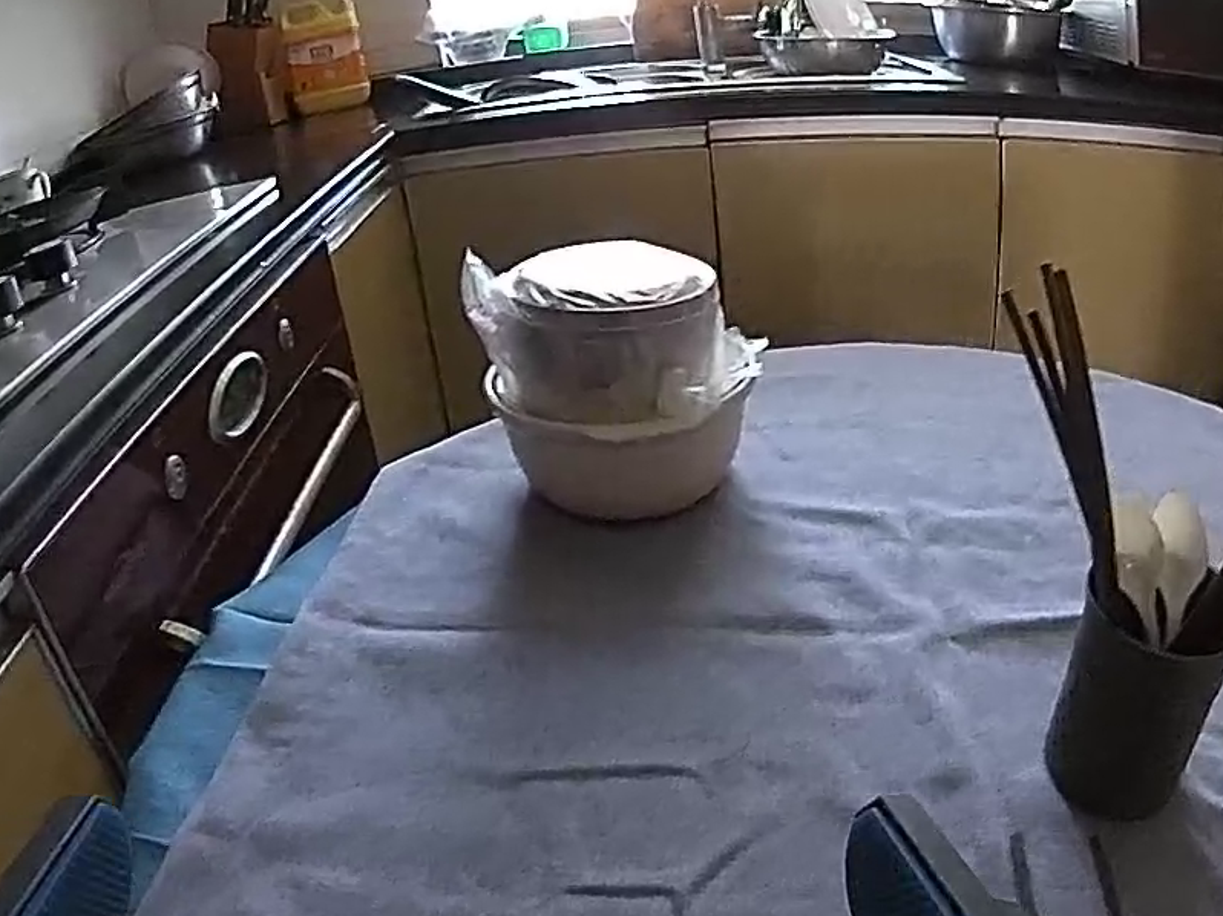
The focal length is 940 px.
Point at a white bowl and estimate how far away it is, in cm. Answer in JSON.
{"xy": [656, 466], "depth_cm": 58.1}
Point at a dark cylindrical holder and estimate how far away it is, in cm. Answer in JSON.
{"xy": [1134, 708], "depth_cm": 32.4}
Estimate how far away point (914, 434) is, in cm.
66.5
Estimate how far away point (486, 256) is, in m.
1.288
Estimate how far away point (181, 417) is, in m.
0.621
